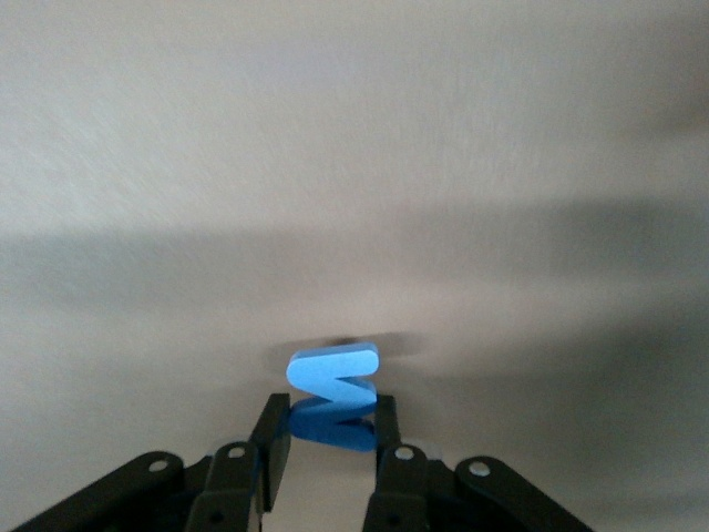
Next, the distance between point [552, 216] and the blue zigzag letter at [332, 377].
approx. 10.2 centimeters

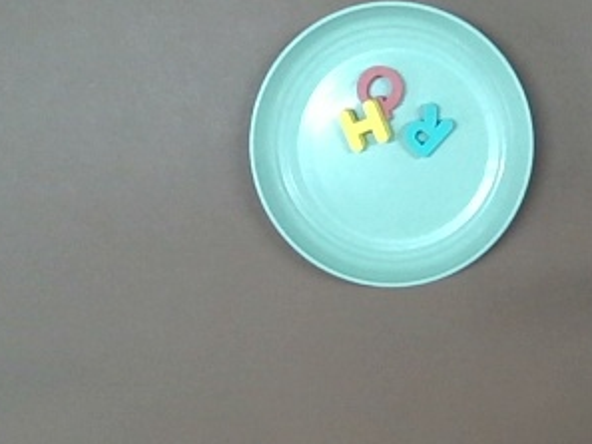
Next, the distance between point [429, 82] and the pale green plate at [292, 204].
approx. 13.2 centimeters

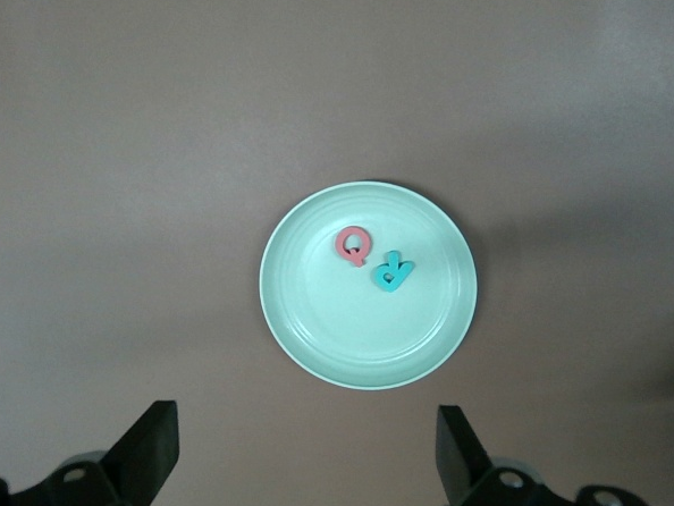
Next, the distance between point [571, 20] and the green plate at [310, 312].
approx. 34.0 centimeters

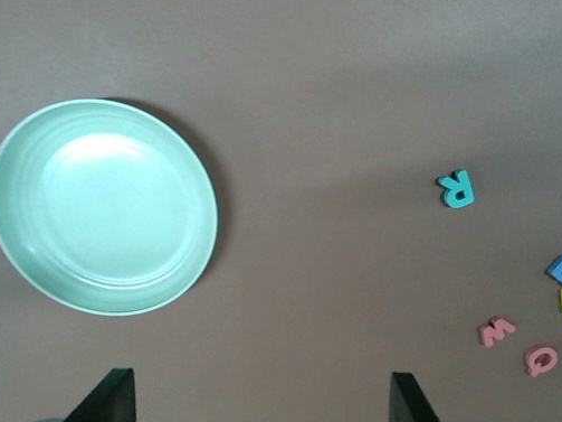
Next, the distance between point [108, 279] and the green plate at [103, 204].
approx. 7.5 centimeters

